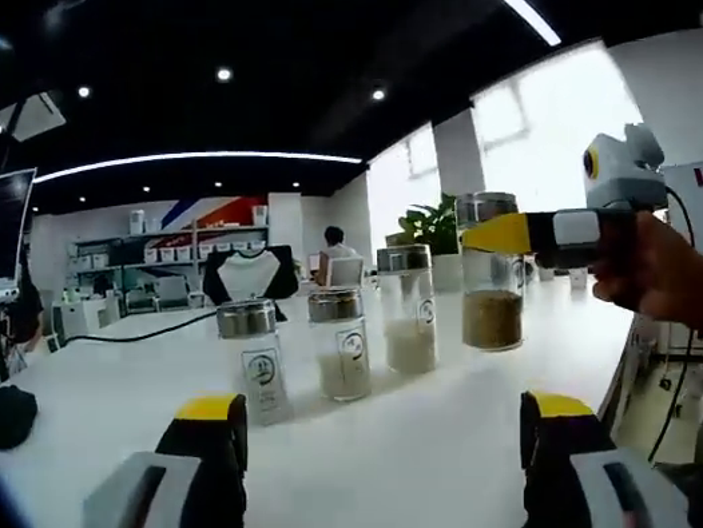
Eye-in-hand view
(1) Given 5cm, is the bench at [389, 489] nearer the camera than that? (Y/N)
Solution: N
(2) Let me check the distance from the bench at [389, 489] to the spot at pixel [346, 388].
Solution: 10.9cm
(3) Please tell me the depth of the spot at pixel [346, 388] as seen from the camera.
Solution: 20.7cm
(4) What's the 3D distance the spot at pixel [382, 456] to the spot at pixel [321, 350]?
Solution: 10.0cm
